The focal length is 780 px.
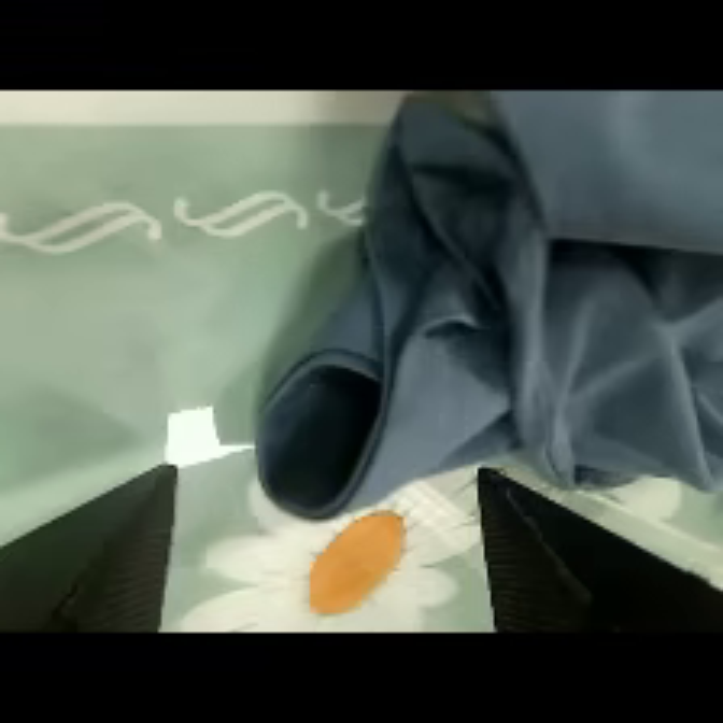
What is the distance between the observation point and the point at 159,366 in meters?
0.173

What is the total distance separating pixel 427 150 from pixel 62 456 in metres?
0.110

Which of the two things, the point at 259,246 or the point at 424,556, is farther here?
the point at 424,556

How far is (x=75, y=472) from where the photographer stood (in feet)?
0.560

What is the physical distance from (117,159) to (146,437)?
6.3cm

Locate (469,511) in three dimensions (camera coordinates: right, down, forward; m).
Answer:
(0.047, 0.048, 0.272)

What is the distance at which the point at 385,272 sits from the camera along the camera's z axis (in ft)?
0.633

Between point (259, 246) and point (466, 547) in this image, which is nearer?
point (259, 246)

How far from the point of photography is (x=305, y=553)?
0.228 m

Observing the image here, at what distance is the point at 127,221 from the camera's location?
15.6 centimetres

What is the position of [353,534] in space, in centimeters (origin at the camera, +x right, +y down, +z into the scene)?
(0.5, 4.9, 23.8)

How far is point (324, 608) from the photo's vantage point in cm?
24.5

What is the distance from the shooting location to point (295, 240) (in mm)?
182

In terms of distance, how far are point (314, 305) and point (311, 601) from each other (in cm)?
9.9

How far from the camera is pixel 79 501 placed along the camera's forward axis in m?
0.175

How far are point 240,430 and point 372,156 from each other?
2.94 inches

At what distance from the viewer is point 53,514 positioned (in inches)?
6.77

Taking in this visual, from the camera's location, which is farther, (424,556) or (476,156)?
(424,556)

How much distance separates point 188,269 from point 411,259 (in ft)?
0.192

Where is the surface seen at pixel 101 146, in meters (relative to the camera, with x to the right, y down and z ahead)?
(-0.045, -0.043, 0.147)

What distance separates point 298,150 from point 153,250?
4.0cm
